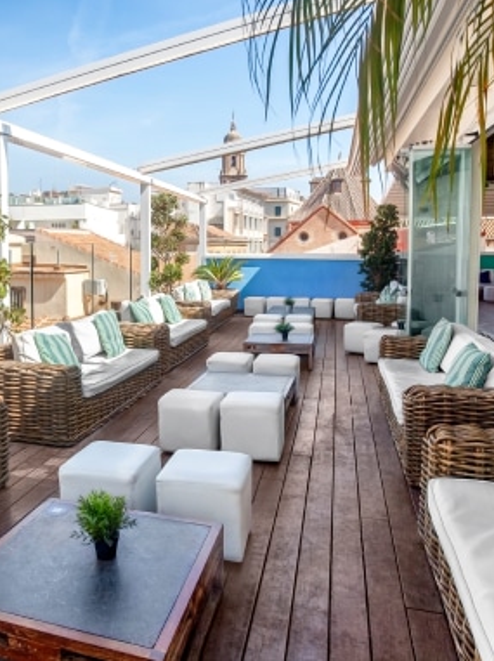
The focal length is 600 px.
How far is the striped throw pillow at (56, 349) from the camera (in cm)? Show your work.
Edges: (33, 335), (79, 364)
True size ≈ 42.6 cm
Size in the image = √((79 - 33)² + (364 - 335)²) = 54 px
Depth = focal length · true size / size in the image = 600 · 42.6 / 54 = 473.3 cm
